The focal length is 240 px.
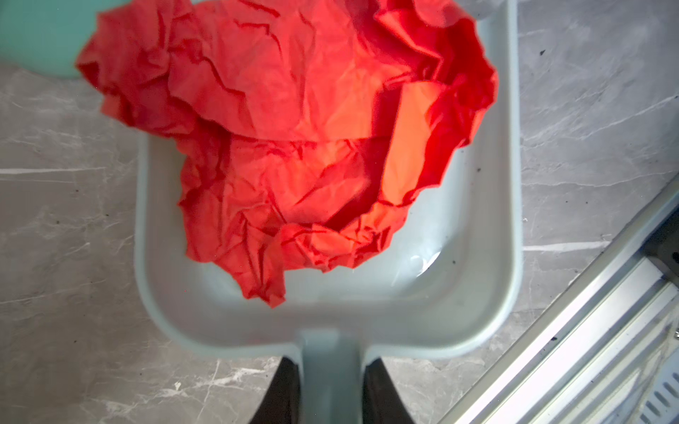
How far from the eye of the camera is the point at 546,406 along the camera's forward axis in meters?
0.217

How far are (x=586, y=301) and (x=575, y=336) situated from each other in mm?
31

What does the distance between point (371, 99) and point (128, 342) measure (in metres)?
0.300

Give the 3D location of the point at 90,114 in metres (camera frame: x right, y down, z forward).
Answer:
(-0.227, -0.082, 0.224)

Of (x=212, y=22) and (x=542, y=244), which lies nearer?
(x=212, y=22)

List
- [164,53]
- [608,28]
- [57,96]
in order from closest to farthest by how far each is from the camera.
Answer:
[164,53], [608,28], [57,96]

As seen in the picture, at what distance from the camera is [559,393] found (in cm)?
21.6

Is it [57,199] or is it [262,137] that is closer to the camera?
[262,137]

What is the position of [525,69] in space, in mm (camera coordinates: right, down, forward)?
(168, -112, 205)

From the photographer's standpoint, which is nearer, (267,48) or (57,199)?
(267,48)

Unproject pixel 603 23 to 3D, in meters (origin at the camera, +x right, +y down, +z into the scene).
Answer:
(0.230, -0.145, 0.201)

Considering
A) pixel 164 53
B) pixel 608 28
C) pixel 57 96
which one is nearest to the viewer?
pixel 164 53

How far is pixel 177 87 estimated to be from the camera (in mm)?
85

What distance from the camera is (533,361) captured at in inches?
8.51

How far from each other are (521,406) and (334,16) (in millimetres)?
320

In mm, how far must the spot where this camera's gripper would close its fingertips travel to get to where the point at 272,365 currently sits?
166

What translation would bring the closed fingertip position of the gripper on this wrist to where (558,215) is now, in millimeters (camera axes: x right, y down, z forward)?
(200, -45, 115)

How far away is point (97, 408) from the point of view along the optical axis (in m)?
0.234

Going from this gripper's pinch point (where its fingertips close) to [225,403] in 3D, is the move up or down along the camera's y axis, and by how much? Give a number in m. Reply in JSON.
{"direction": "down", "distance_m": 0.125}

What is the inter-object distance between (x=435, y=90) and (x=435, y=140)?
0.017m

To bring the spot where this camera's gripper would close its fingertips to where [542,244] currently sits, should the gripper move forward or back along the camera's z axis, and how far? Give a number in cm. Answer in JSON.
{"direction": "forward", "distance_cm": 11.6}

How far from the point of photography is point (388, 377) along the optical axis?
7.7 cm

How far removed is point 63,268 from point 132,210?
0.089 metres

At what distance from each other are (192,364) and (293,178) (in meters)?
0.233

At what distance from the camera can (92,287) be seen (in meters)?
0.230

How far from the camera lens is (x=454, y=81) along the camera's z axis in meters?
0.087

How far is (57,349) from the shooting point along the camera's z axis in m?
0.234
